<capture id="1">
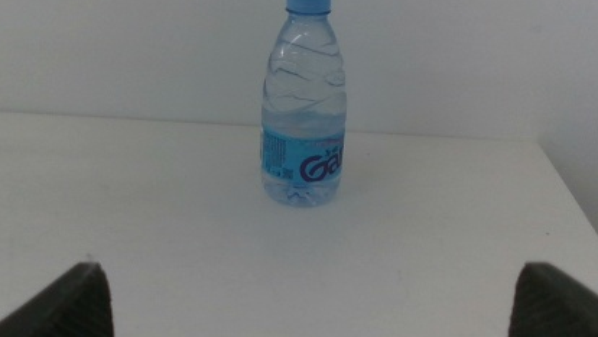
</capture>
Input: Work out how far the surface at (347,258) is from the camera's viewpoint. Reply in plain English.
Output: Maybe 46.1 cm.
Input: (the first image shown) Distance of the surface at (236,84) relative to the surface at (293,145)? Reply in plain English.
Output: Roughly 16.6 cm.
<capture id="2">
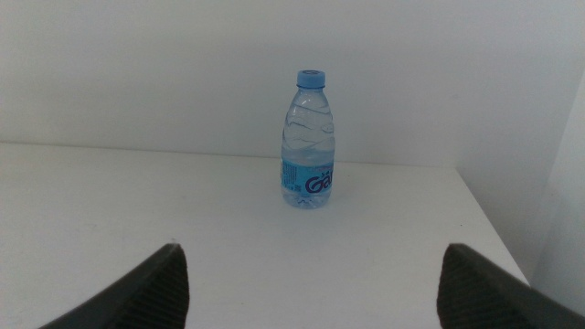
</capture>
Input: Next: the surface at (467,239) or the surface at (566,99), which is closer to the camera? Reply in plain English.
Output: The surface at (467,239), by the look of it.
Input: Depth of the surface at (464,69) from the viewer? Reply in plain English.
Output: The camera is 58.0 cm from the surface at (464,69).
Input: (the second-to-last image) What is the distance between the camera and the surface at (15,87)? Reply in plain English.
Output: Close to 63.6 cm.
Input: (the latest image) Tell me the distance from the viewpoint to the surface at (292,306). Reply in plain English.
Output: The depth is 36.3 cm.
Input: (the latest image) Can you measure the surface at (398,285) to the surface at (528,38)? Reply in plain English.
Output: 39.5 cm
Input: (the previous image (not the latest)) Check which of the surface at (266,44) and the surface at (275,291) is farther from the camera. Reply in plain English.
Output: The surface at (266,44), by depth.
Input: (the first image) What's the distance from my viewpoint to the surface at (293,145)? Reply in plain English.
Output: That's 49.0 cm.
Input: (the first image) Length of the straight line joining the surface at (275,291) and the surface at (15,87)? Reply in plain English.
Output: Best guess: 37.7 cm.
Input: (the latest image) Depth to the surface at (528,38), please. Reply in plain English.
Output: Around 55.7 cm.
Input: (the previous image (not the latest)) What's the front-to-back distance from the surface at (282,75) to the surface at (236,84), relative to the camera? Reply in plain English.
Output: Depth difference is 15.0 cm.
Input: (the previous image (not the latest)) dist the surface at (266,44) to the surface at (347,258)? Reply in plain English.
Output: roughly 24.4 cm
